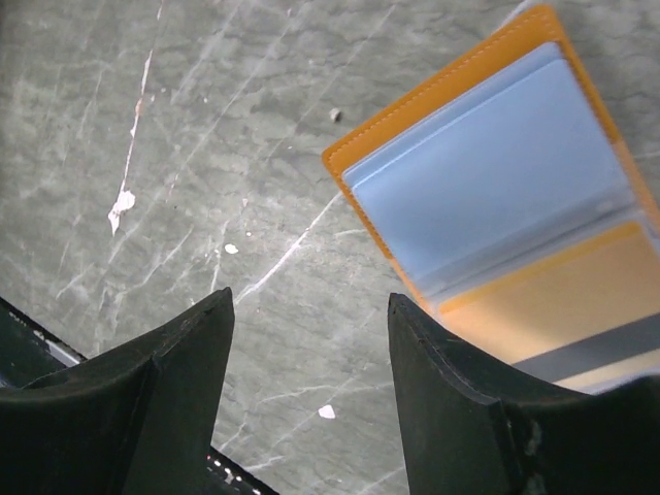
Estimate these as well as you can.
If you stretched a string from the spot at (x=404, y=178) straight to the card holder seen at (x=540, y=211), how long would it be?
57mm.
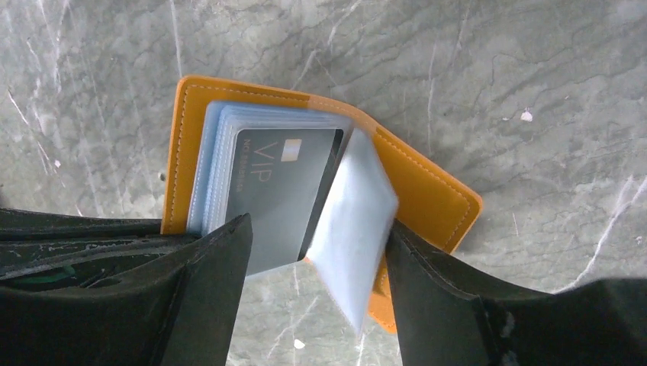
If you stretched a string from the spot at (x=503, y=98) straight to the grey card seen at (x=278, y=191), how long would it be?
106mm.
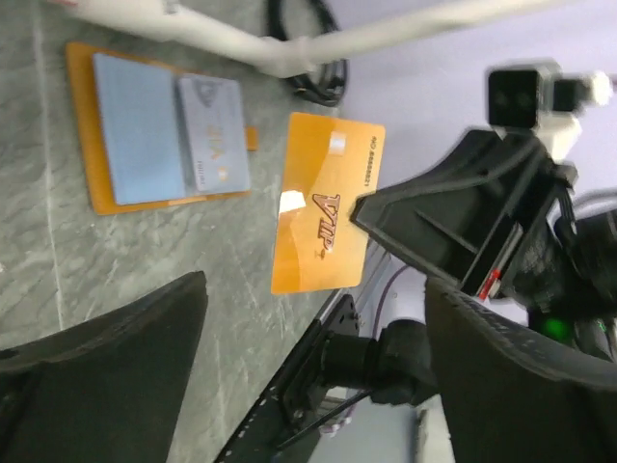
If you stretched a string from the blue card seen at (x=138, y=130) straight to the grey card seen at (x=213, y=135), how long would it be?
68mm.
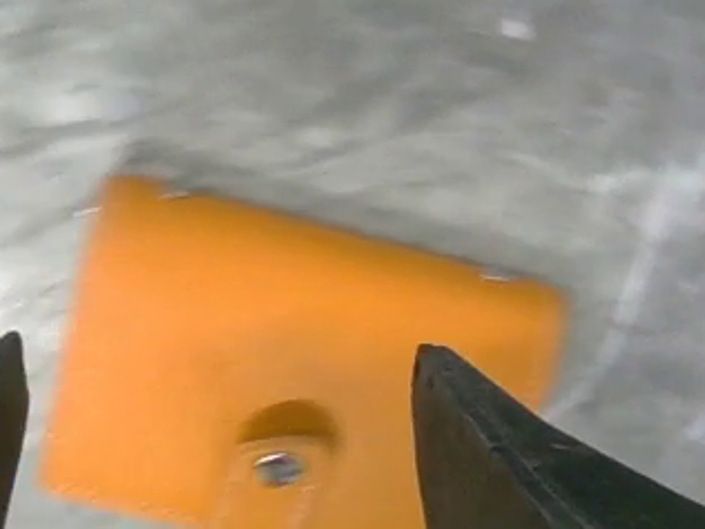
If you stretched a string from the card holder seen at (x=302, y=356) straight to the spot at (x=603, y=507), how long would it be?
138mm.
